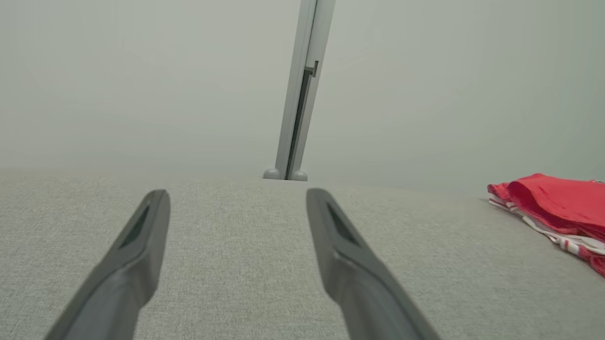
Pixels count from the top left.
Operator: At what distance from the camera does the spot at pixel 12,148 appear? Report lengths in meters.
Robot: 0.701 meters.
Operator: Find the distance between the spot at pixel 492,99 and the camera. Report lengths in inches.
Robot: 35.1 inches.
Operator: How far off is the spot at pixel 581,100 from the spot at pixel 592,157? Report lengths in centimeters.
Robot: 18.2 centimeters.
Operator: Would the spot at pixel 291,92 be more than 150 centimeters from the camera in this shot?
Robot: No.
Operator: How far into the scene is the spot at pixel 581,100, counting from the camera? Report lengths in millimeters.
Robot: 936 millimeters.
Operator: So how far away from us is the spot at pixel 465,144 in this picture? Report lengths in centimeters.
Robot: 93.2 centimeters.
